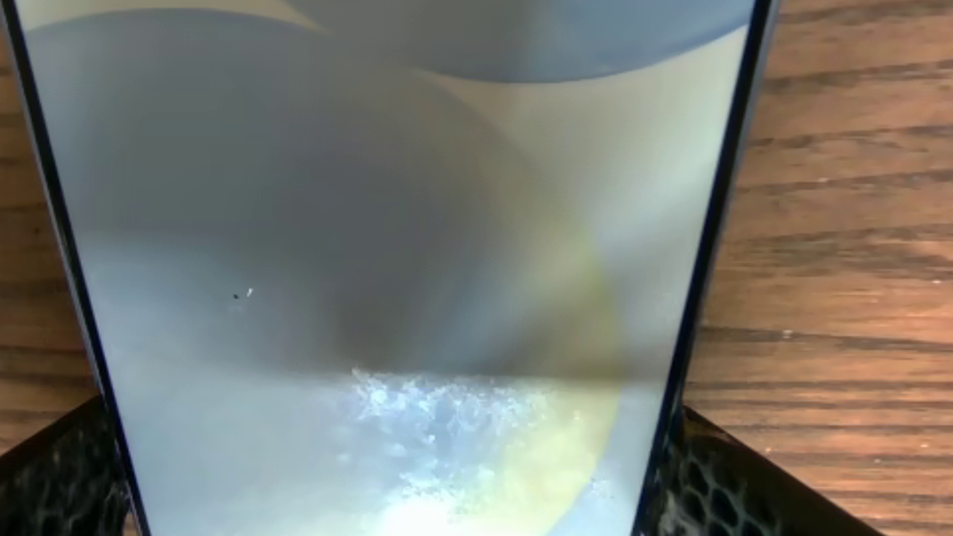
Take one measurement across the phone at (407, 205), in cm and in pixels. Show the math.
Actual size ≈ 7.7 cm
Edge pixels: (50, 205), (724, 205)
Apparent size = 724 - 50 = 674 px
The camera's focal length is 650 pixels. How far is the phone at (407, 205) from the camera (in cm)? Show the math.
Distance = focal length × actual size / apparent size = 650 × 7.7 / 674 = 7.4 cm
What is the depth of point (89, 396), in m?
0.094
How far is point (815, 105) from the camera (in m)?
0.074
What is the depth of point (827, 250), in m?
0.082
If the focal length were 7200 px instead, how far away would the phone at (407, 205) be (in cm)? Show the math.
Distance = focal length × actual size / apparent size = 7200 × 7.7 / 674 = 82.3 cm
